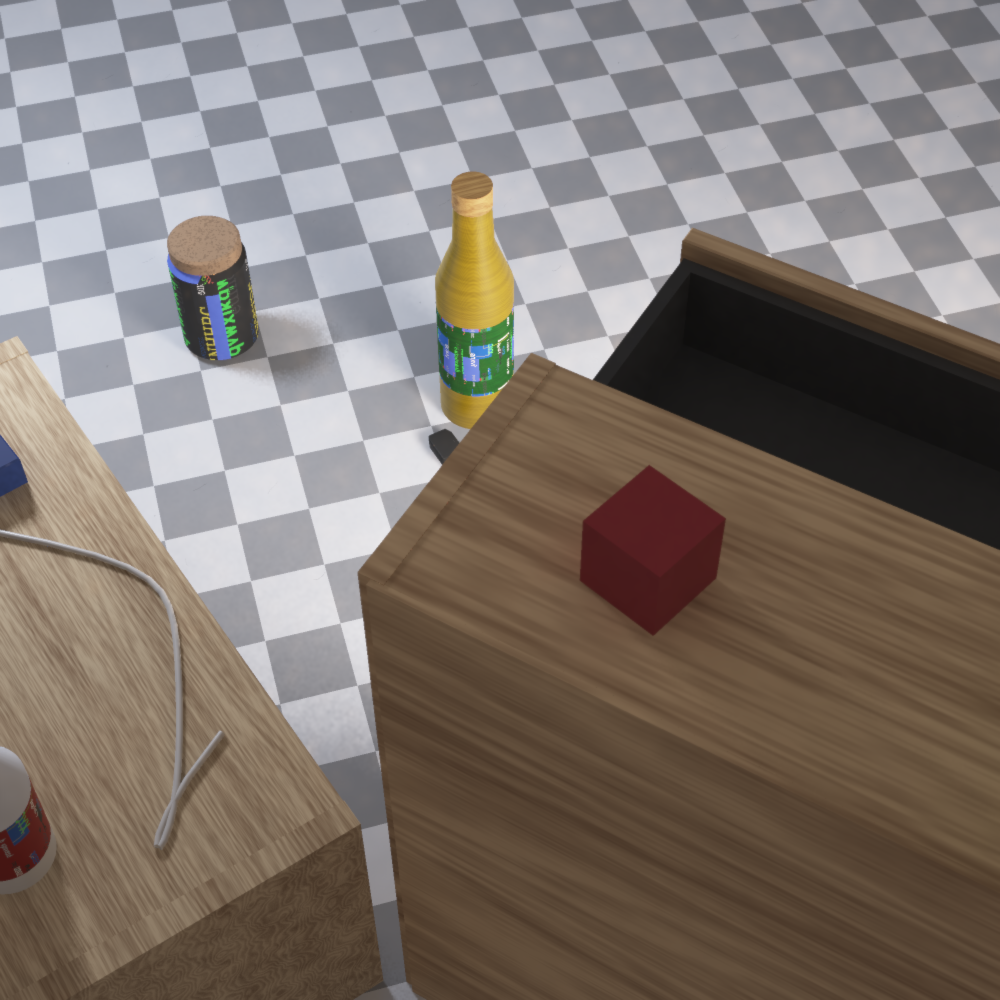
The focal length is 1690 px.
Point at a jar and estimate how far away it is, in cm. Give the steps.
Location: (212, 287)
Opposite edges: (197, 216), (228, 358)
Apparent size = √((228 − 197)² + (358 − 216)²) = 145 px
True size ≈ 12.1 cm
Distance = focal length × true size / apparent size = 1690 × 12.1 / 145 = 141.0 cm
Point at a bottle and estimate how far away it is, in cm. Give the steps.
Location: (473, 306)
Opposite edges: (436, 299), (513, 299)
Apparent size = 513 − 436 = 77 px
True size ≈ 5.8 cm
Distance = focal length × true size / apparent size = 1690 × 5.8 / 77 = 127.3 cm
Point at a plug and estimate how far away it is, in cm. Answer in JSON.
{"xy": [442, 444], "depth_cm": 134.9}
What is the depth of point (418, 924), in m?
0.99
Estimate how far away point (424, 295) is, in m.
1.47
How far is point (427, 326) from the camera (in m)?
1.45
